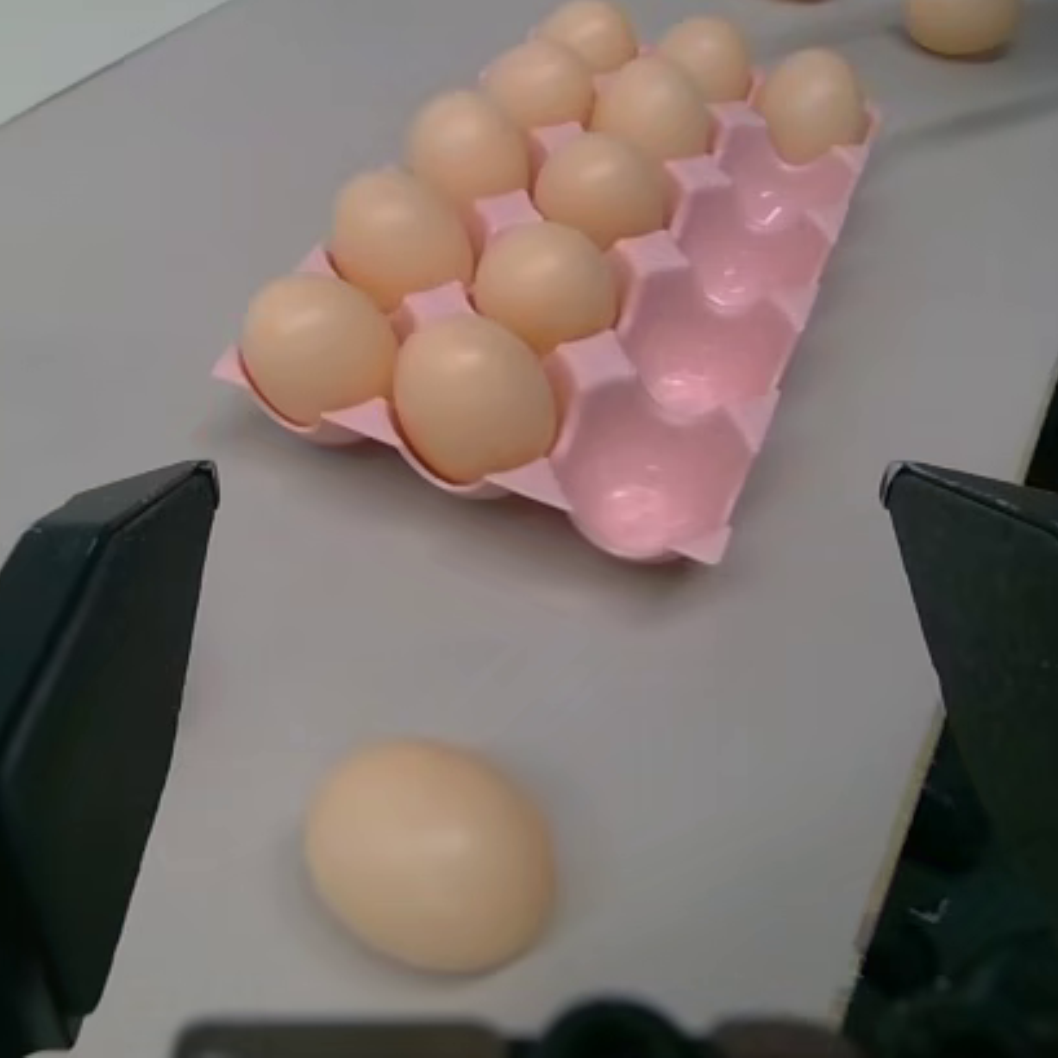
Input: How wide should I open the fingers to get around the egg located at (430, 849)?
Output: 48 mm.
